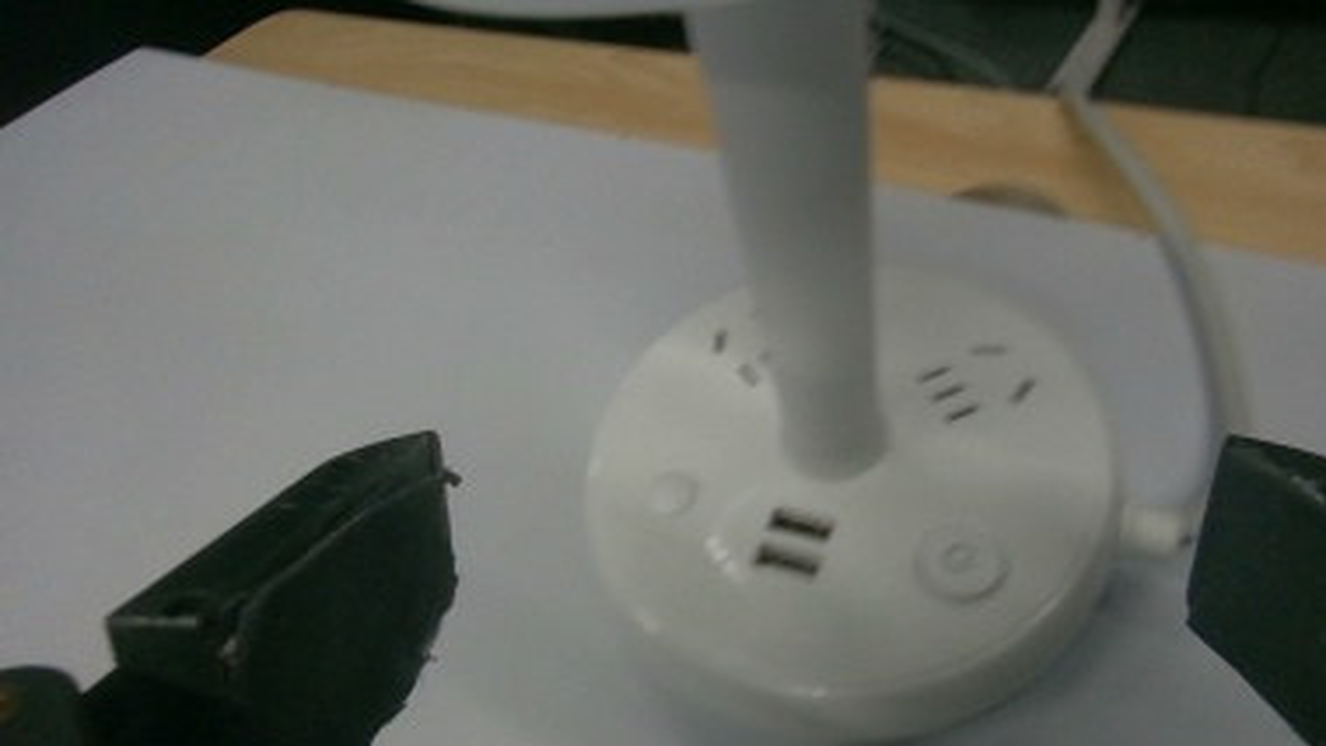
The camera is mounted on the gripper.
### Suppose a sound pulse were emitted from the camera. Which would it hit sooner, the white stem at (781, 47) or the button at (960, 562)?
the white stem

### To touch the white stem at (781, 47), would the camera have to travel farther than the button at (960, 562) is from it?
no

